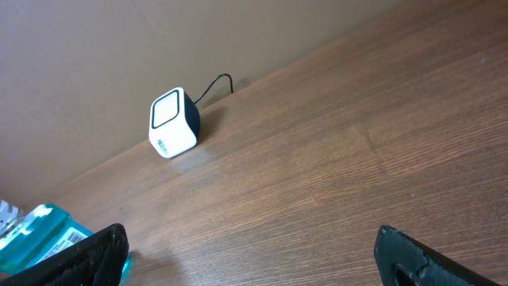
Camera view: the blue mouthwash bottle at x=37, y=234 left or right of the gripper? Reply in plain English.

In this image, the blue mouthwash bottle at x=37, y=234 sits on the gripper's left.

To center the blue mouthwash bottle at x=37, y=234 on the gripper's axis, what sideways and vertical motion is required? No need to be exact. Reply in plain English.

To center the blue mouthwash bottle at x=37, y=234 on the tool axis, the gripper moves 24 cm left and 14 cm down.

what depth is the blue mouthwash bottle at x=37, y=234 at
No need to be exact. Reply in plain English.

The estimated depth of the blue mouthwash bottle at x=37, y=234 from the camera is 28 cm.

